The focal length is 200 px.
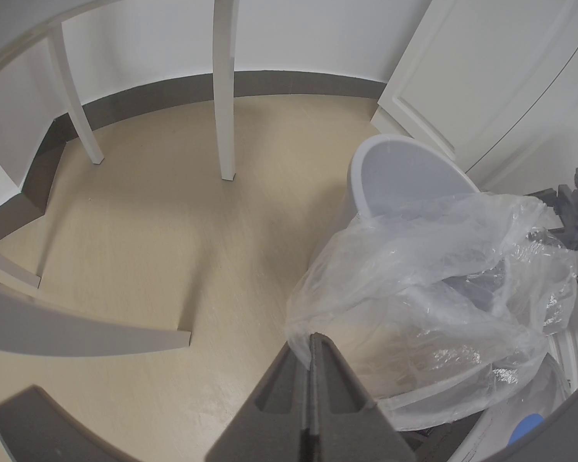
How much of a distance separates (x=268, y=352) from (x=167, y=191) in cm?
37.1

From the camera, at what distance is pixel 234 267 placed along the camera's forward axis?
1.135 ft

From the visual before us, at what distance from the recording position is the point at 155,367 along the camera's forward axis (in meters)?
0.242

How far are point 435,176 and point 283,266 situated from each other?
29.0 cm

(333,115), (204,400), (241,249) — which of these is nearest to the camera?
(204,400)

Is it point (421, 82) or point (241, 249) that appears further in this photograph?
point (421, 82)

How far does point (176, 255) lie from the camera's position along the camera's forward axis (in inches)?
13.17

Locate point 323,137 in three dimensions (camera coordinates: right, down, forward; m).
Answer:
(0.102, -0.286, 0.573)

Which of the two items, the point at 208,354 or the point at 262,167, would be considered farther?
the point at 262,167

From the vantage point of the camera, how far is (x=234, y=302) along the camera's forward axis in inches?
12.46

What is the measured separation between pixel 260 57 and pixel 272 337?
0.757 meters

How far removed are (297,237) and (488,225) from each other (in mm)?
314

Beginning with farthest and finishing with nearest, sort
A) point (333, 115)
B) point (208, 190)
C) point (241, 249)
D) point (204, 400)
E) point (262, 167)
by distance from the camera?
point (333, 115)
point (262, 167)
point (208, 190)
point (241, 249)
point (204, 400)

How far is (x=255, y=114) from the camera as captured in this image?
571 mm

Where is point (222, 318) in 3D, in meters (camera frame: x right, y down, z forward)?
(-0.109, 0.140, 0.301)

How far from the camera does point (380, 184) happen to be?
10.26 inches

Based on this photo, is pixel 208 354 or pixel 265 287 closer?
pixel 208 354

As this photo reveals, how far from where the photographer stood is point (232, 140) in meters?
0.358

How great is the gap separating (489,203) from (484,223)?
0.032 metres

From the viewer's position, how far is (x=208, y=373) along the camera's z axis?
0.256m

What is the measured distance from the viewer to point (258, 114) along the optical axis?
22.69 inches

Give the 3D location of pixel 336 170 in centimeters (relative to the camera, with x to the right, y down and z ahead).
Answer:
(12.4, -16.2, 51.1)

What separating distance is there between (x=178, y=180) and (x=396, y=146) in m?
0.425
